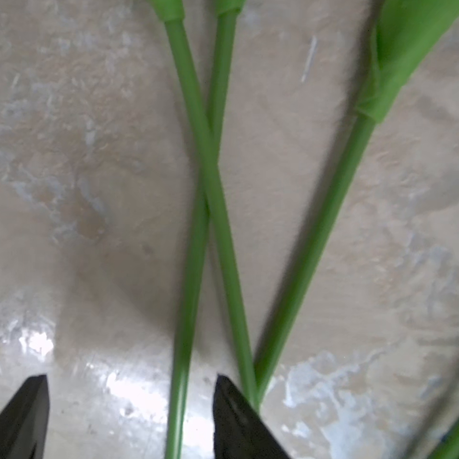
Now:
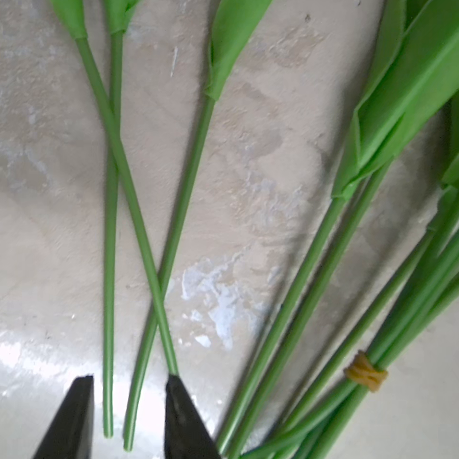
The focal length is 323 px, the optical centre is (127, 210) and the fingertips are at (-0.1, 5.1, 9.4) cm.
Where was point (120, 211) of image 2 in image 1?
[206, 274]
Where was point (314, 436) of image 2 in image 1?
out of view
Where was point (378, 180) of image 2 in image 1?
out of view
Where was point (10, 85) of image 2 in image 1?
[63, 88]
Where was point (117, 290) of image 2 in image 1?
[192, 383]
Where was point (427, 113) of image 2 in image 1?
out of view
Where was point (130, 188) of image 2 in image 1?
[226, 241]
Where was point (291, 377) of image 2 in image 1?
out of view
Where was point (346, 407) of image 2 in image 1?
out of view
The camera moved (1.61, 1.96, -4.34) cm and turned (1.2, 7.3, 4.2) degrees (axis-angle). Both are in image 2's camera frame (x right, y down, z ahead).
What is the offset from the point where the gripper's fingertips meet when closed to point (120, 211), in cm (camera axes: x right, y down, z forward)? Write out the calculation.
Match in image 1: (206, 274)
Lens distortion: small
Without the rotation = (206, 274) rotated by (-1.2, -7.3, -4.2) degrees = (168, 275)
Parallax in y = 275 - 211 = 64 px
Pixels from centre = 275 - 210 = 65 px
Depth = (focal length · move down - pixels from centre · move ahead) / parallax = (323 · 1.96 - 65 · (-4.34)) / 64 = (633.08 - (-282.1)) / 64 = 915.18 / 64 = 14.3 cm
Right of the camera = (x - centre x) · depth / focal length = (120 - 127) · 14.3 / 323 = -0.3 cm
Down from the camera = (y - centre y) · depth / focal length = (211 - 210) · 14.3 / 323 = 0.0 cm
Offset = (right, down, depth) - fingertips = (-0.3, 0.0, 14.3) - (-0.1, 5.1, 9.4) = (-0.2, -5.1, 4.9) cm
Is that point where the fingertips would close? no
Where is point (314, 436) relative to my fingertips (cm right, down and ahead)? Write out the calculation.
Match in image 1: out of view, so can't triangulate
Depth by eye ≈ 14.7 cm
Right of the camera ≈ 8.6 cm
Down from the camera ≈ 9.6 cm
Offset = (right, down, depth) - fingertips = (8.6, 9.6, 14.7) - (-0.1, 5.1, 9.4) = (8.7, 4.5, 5.3) cm
Is that point where the fingertips would close? no
